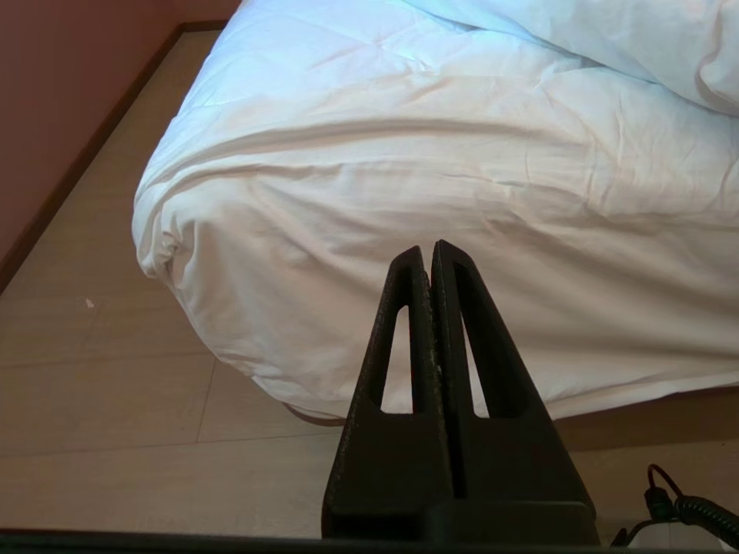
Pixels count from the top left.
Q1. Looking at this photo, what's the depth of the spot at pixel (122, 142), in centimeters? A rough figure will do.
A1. 167 centimeters from the camera.

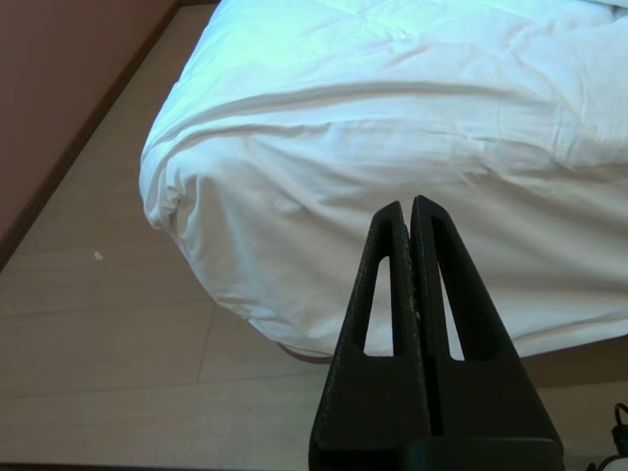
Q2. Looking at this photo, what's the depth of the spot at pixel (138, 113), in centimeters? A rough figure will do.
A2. 170 centimeters from the camera.

